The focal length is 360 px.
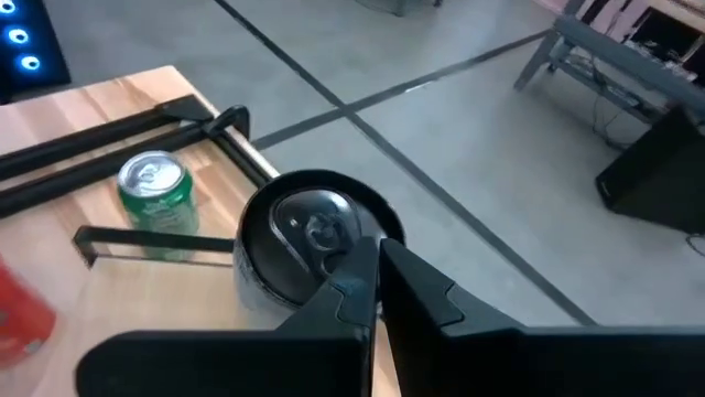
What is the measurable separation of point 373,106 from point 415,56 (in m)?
0.761

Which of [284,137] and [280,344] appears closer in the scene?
[280,344]

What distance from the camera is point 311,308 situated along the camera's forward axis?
0.065 meters

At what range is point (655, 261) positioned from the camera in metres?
1.781

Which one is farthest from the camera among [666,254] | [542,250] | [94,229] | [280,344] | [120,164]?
[666,254]

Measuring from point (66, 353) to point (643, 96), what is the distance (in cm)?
313.3

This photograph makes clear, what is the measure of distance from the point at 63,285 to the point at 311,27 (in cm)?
251.5

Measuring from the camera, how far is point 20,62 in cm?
145.5

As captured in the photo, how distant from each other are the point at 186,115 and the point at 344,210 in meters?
0.465

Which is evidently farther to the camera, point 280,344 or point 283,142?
point 283,142

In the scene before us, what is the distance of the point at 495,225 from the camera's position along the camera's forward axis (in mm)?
1707

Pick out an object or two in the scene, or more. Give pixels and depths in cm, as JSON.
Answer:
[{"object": "light-wood bench", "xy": [95, 110], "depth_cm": 51.6}]

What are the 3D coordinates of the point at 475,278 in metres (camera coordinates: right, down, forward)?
(0.521, 0.349, 1.496)

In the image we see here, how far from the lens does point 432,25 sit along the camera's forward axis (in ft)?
9.799

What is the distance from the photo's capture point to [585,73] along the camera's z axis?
7.779 feet

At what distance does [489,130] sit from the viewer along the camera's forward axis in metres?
2.182

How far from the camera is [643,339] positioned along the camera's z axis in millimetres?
36

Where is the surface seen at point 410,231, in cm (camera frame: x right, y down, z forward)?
(26.1, 15.7, 157.4)
